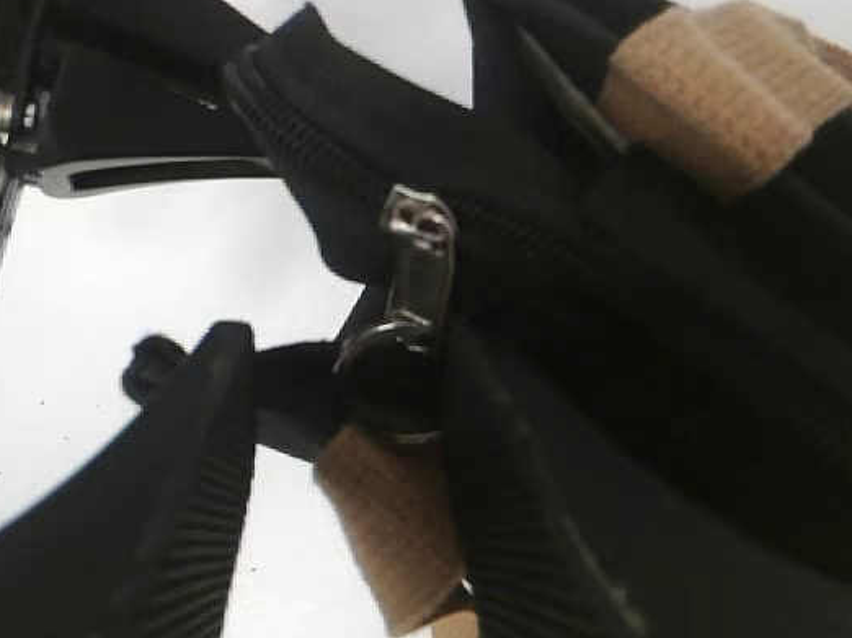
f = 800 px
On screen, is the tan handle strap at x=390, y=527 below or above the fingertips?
below
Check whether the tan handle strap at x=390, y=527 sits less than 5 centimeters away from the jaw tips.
yes
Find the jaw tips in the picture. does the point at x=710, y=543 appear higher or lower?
lower
